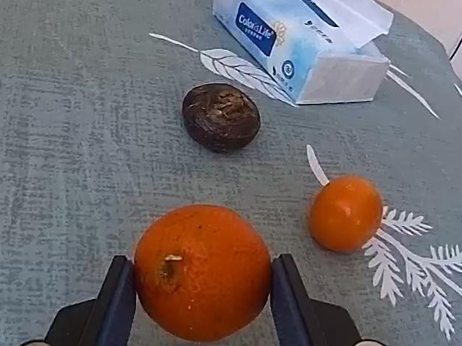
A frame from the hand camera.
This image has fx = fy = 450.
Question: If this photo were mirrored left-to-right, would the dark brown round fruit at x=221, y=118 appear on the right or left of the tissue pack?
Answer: Right.

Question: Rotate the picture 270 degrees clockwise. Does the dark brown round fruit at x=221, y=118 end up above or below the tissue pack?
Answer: Below.

